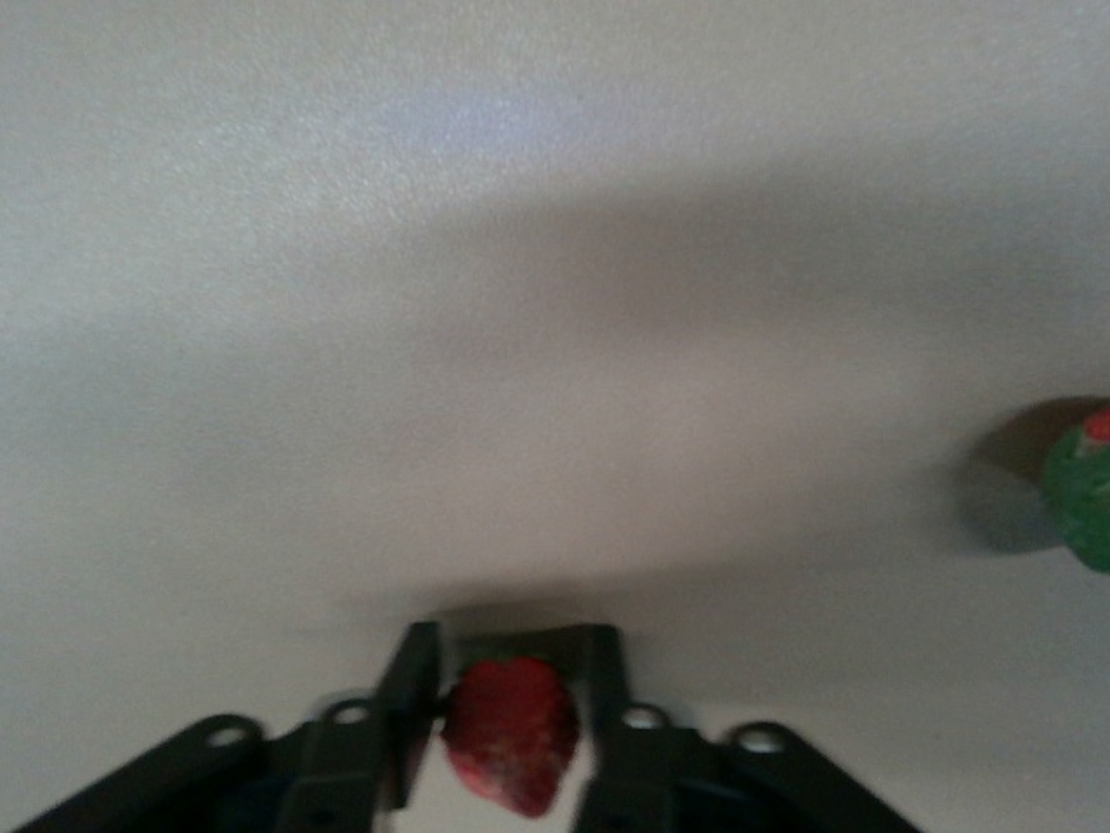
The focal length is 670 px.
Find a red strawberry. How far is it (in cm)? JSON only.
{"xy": [510, 729], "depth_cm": 13.6}
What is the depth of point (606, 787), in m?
0.093
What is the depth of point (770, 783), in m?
0.098
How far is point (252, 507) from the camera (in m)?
0.152
